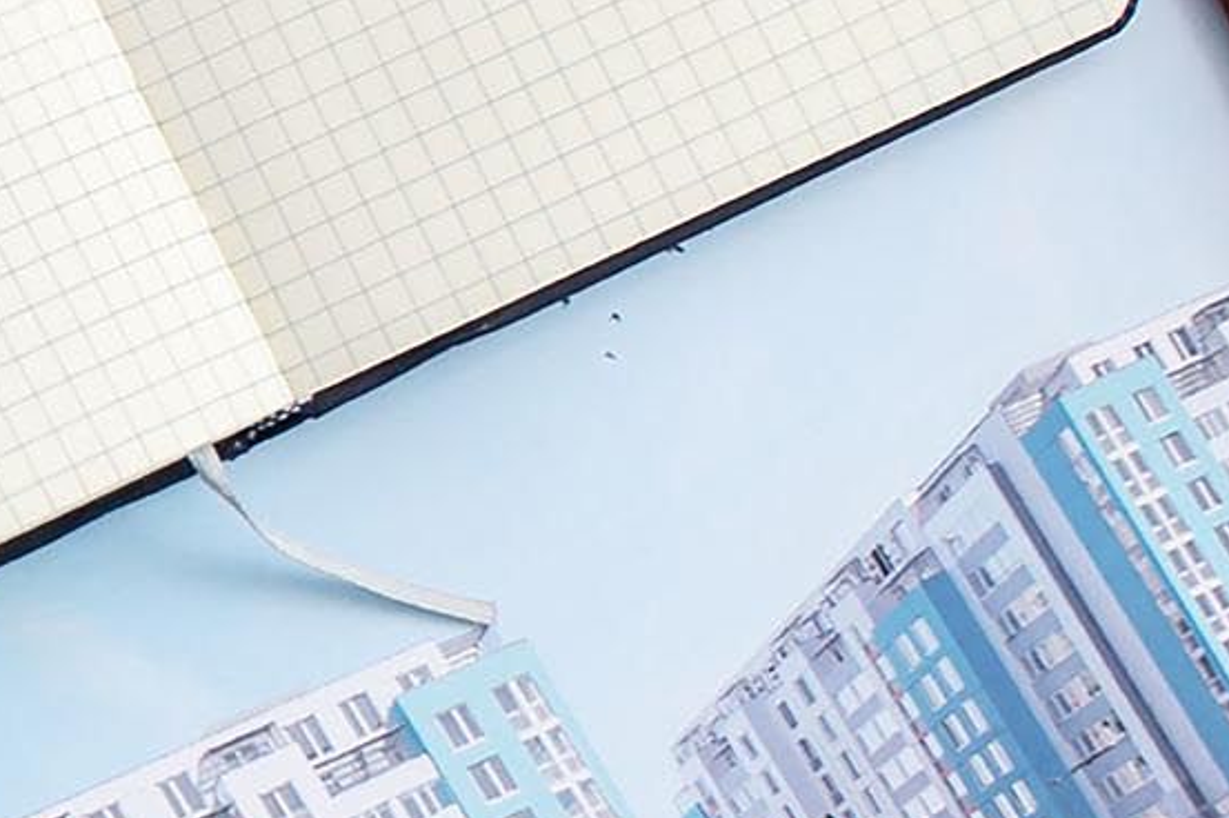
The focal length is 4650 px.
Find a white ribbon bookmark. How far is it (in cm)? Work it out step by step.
Pixel: (343, 572)
Opposite edges: (187, 465), (494, 632)
Size in the image = sqrt((494 - 187)^2 + (632 - 465)^2) = 349 px
True size: about 4.4 cm
Distance from the camera = focal length * true size / size in the image = 4650 * 4.4 / 349 = 58.6 cm
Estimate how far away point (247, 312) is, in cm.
57.3
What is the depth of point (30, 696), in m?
0.590
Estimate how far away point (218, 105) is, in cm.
57.6
